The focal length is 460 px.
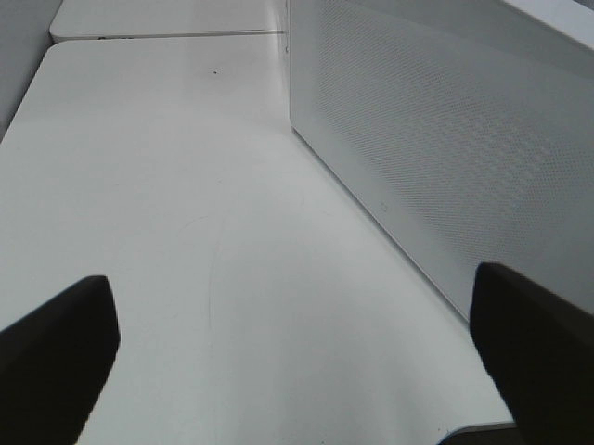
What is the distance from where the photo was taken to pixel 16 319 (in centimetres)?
39.3

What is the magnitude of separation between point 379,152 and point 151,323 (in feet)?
0.805

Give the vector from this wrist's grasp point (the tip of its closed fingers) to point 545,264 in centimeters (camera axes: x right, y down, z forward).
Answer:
(15.8, 0.8, 17.1)

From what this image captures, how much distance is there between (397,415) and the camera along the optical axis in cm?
34.3

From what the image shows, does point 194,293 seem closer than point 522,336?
No

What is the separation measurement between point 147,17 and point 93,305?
72.0 centimetres

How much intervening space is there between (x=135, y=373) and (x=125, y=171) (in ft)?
0.760

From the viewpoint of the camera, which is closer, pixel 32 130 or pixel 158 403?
pixel 158 403

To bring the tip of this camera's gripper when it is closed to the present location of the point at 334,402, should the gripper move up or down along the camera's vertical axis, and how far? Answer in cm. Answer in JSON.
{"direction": "down", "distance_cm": 12.0}

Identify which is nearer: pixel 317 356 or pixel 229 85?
pixel 317 356

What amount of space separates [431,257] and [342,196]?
11.9cm

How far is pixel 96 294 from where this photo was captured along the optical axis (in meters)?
0.110

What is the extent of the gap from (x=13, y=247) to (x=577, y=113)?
46.8 centimetres

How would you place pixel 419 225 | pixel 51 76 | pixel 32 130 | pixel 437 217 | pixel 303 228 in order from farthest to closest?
1. pixel 51 76
2. pixel 32 130
3. pixel 303 228
4. pixel 419 225
5. pixel 437 217

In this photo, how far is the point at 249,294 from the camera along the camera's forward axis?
0.408 m

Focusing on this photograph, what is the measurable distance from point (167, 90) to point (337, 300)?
37.1 cm

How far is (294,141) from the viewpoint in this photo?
541mm

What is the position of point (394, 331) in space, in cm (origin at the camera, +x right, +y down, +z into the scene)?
(8.4, 10.9, 38.6)

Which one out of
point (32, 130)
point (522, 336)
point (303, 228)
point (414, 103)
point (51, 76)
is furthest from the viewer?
point (51, 76)

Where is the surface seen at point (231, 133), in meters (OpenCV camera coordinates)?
(-0.077, -0.083, 0.551)

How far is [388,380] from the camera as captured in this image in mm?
360

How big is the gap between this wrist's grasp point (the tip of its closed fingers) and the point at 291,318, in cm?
28.1

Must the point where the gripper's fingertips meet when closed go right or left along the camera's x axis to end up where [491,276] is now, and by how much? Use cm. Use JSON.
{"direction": "right", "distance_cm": 4.7}

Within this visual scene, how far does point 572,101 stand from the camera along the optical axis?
0.774 ft

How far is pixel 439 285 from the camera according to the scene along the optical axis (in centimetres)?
41.0

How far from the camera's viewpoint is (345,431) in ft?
1.102

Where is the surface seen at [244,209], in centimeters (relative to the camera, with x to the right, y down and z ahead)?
(-5.2, 0.7, 47.3)
